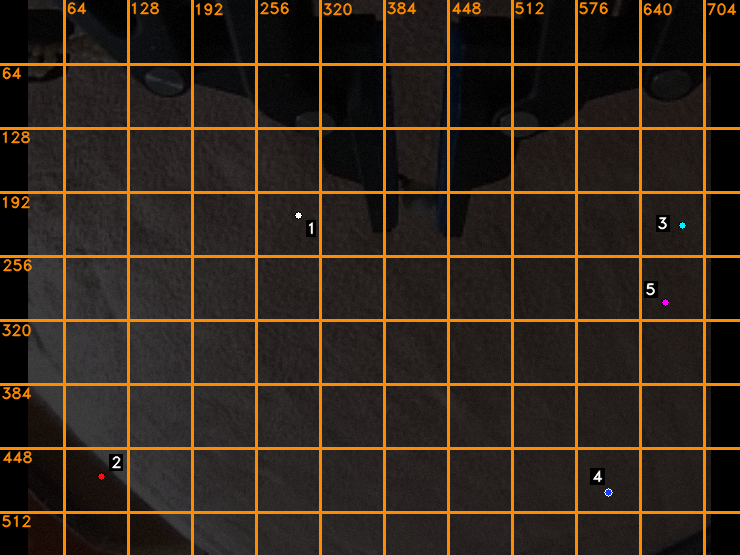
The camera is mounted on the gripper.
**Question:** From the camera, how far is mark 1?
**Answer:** I'd estimate 20.0 cm.

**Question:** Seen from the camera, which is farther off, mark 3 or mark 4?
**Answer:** Looks like mark 4.

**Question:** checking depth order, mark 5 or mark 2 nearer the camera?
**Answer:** Mark 5 is closer.

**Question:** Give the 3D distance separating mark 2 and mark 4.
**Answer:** Estimated: 131.0 cm.

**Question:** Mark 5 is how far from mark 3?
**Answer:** Roughly 3.5 cm.

